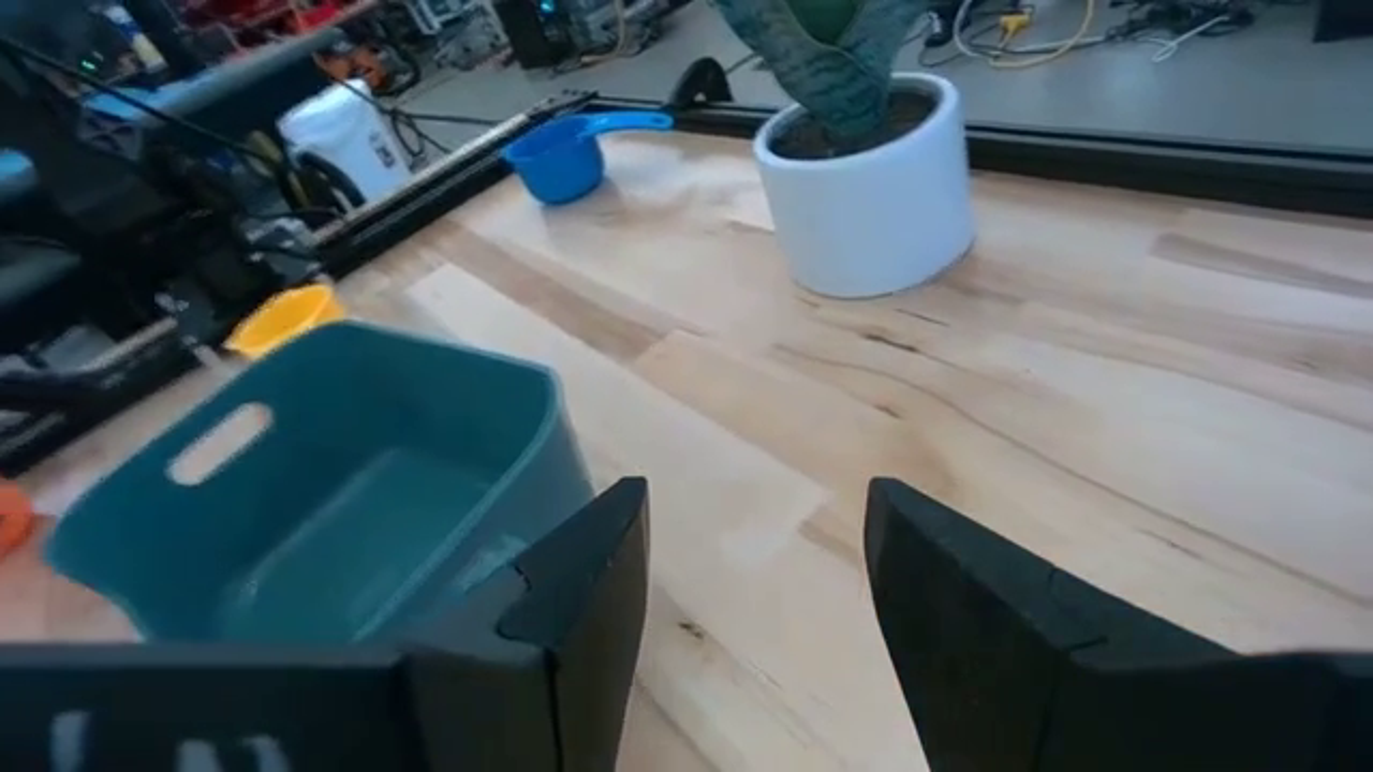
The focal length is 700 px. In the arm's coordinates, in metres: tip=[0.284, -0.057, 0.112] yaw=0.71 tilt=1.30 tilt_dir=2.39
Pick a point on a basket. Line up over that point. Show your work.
Basket: at (325, 502)
Spot straight below the gripper: below the image
Error right in the image ≈ -0.251 m
Error up in the image ≈ 0.172 m
Image right, in the arm's axes = (cos(yaw), sin(yaw)) = (cos(0.71), sin(0.71)) = (0.758, 0.652)
Image up, in the arm's axes = (-sin(yaw), cos(yaw)) = (-0.652, 0.758)
Move = error right × image right + error up × image up = -0.251 × (0.758, 0.652) + 0.172 × (-0.652, 0.758) = (-0.302, -0.033) m
Goal = tip + move = (0.284, -0.057) + (-0.302, -0.033) = (-0.018, -0.090) m
Length of the move = √((-0.302)² + (-0.033)²) = 0.304 m
Lined up before moving (within 0.02 m)? 0.304 ≥ 0.02, so no
